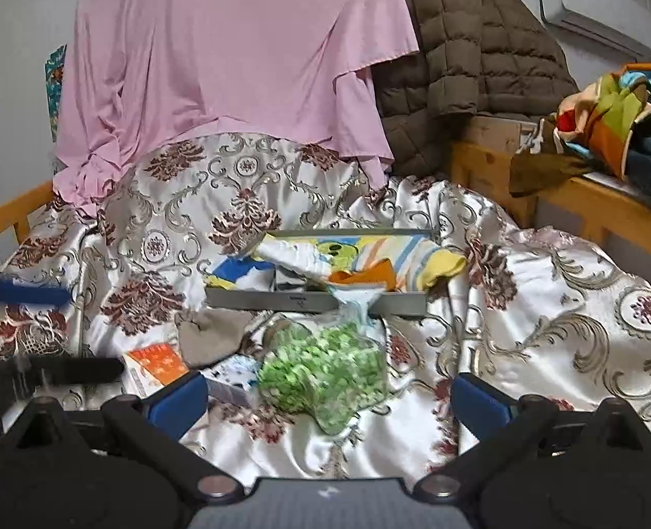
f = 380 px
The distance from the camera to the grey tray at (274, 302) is 55.8 cm.
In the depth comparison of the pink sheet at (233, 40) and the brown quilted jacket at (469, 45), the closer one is the brown quilted jacket.
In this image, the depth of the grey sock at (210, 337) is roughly 46.7 cm.
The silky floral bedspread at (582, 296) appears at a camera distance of 34.6 cm.
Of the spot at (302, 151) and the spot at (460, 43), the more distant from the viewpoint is the spot at (302, 151).
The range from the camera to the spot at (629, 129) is 38.5 cm.
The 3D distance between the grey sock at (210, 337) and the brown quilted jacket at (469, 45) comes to 79.8 cm.
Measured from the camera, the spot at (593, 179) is 46.9 cm away.
